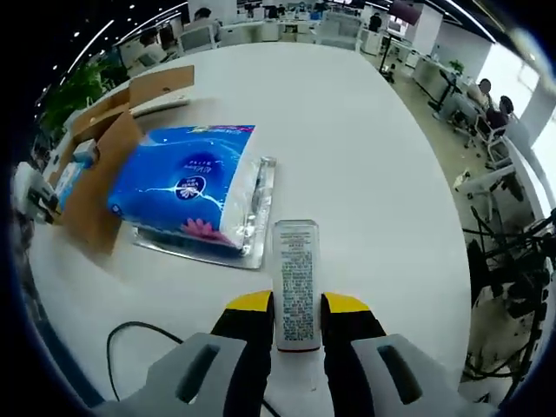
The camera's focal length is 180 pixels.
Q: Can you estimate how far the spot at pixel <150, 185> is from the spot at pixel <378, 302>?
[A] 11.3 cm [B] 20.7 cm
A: B
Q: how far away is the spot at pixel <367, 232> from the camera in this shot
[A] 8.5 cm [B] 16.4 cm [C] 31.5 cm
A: B
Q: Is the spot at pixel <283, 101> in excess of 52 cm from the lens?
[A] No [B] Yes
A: A
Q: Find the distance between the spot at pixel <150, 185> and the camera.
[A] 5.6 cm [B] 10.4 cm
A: B
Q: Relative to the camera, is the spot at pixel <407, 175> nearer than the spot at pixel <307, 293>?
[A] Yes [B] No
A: B
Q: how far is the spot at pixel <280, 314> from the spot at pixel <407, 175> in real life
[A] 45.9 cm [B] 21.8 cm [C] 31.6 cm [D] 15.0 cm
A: B
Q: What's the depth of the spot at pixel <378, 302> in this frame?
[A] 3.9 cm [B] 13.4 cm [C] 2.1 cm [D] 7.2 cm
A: B
